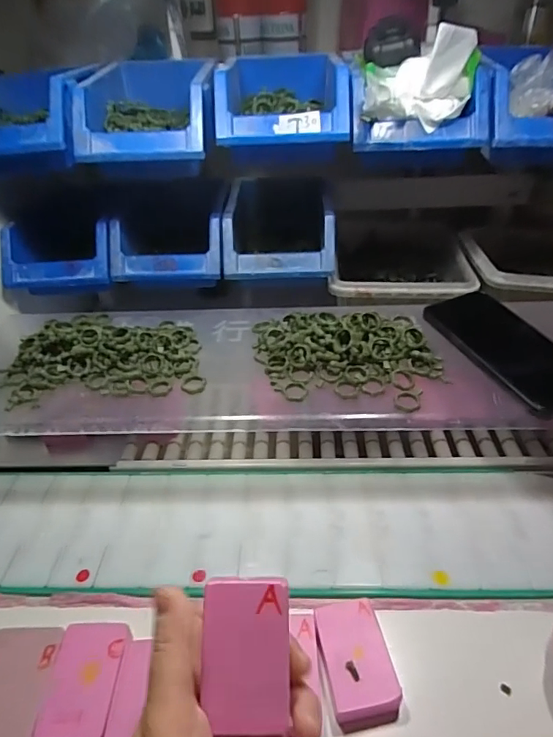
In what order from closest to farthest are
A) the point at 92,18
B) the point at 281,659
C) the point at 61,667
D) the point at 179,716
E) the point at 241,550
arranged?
the point at 179,716
the point at 281,659
the point at 61,667
the point at 241,550
the point at 92,18

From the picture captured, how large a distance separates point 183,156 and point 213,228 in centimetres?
8.8

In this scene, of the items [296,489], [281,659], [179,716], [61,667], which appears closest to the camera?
[179,716]

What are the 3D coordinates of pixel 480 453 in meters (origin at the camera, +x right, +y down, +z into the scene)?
(0.207, 0.086, 0.485)

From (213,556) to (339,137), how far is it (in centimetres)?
38.0

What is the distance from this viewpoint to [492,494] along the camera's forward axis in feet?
1.40

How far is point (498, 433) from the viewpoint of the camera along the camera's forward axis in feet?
1.66

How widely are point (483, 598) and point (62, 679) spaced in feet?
1.01

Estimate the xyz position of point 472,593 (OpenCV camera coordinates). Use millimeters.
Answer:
(151, 173, 369)

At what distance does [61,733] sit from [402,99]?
546mm

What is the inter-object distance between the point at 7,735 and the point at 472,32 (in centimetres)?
62.5

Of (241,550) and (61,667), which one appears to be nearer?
(61,667)

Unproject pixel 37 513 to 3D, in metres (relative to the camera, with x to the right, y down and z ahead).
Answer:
(-0.216, 0.131, 0.434)

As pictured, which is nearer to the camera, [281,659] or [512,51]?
[281,659]

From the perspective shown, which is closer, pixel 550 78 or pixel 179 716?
pixel 179 716

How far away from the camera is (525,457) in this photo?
1.563 feet

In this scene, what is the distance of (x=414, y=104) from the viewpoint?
16.97 inches

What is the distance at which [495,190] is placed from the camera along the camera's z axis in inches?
24.30

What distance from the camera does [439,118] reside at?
435mm

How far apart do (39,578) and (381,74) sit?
1.741 feet

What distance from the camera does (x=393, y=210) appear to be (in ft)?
2.18

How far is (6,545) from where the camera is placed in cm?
41.0

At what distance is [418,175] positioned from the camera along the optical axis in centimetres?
62.8
